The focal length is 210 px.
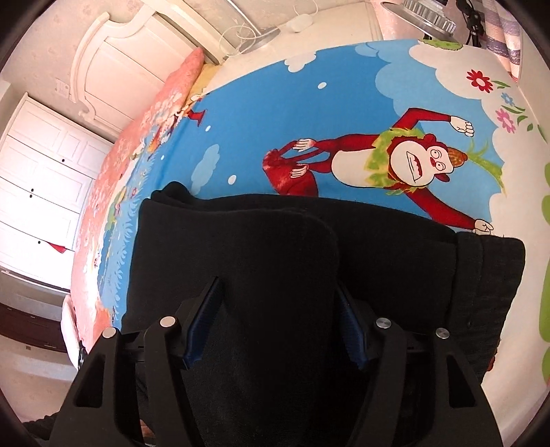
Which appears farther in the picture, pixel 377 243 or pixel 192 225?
pixel 192 225

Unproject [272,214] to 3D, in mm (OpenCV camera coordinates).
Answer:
(-2, -8, 117)

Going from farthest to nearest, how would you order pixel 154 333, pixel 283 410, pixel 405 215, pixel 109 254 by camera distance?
pixel 109 254 > pixel 405 215 > pixel 283 410 > pixel 154 333

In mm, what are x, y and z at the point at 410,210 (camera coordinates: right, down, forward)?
(96, -13, 130)

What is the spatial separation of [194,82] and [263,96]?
530 millimetres

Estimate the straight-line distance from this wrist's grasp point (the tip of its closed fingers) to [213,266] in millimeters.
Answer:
43

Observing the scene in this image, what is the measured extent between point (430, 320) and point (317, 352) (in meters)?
0.065

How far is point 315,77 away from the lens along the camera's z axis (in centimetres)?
22.5

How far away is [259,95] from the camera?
10.80 inches

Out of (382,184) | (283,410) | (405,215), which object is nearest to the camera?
(283,410)

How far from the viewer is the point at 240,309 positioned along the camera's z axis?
0.366 feet

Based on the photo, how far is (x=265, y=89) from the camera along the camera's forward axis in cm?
27.2

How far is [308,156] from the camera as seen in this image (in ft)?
0.629

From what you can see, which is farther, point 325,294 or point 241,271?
point 241,271

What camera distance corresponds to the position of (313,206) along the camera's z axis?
0.143 meters

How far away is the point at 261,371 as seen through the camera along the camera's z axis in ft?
0.311

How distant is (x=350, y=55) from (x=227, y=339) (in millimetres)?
341

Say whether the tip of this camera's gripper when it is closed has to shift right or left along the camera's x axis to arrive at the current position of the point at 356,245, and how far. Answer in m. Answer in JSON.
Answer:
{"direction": "right", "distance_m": 0.046}

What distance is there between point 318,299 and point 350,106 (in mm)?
190

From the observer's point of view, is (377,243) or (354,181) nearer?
(377,243)

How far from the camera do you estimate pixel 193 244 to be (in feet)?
0.483

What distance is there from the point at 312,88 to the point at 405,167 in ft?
0.525

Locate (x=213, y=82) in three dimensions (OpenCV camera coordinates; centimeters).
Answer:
(-18.8, -43.4, 50.7)

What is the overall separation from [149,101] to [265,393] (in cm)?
143.0

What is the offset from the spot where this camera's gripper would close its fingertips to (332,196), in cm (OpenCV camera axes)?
(4.4, -6.2, 3.7)

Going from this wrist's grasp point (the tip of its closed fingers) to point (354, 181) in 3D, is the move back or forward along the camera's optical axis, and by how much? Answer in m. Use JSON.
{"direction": "forward", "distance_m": 0.031}

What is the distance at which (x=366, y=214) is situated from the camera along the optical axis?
0.396 feet
